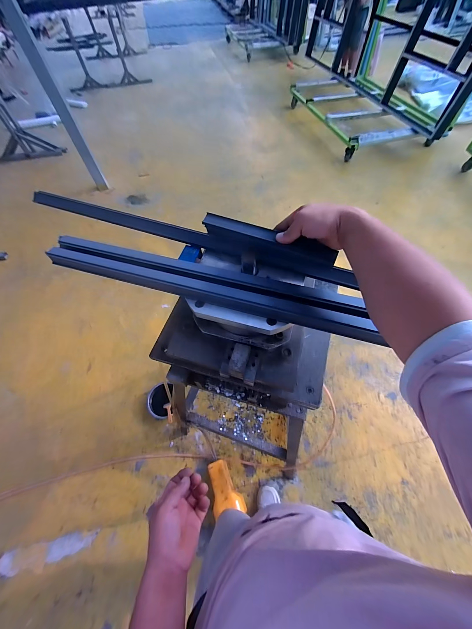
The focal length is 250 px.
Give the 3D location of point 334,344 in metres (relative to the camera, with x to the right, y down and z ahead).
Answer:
(0.638, 0.194, 1.638)

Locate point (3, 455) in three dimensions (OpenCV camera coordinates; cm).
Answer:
(-125.6, 76.0, 135.7)

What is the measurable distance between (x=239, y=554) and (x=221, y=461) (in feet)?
3.114

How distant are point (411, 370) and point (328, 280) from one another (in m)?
0.215

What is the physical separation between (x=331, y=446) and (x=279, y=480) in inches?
12.83

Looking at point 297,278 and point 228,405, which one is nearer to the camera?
point 297,278

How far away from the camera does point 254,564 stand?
0.334m

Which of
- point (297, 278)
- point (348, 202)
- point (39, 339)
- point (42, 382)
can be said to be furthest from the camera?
point (348, 202)

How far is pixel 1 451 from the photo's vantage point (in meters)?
1.363

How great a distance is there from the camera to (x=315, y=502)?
1197mm

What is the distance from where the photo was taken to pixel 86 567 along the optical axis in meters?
1.094

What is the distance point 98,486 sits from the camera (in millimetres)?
1293

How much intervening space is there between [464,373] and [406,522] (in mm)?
1399

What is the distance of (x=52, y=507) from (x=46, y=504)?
3.4 cm

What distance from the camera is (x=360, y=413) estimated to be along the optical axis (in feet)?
4.679

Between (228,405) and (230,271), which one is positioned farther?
(228,405)

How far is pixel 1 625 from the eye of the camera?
1008 millimetres

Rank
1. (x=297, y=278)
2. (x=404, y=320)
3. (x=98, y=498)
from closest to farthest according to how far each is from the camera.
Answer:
(x=404, y=320) → (x=297, y=278) → (x=98, y=498)

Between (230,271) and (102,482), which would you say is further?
(102,482)

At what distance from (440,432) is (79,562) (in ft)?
5.168

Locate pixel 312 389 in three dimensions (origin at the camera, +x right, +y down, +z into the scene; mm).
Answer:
(163, 161, 536)

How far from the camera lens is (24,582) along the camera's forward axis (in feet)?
3.509

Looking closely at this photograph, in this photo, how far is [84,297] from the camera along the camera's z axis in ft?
6.479
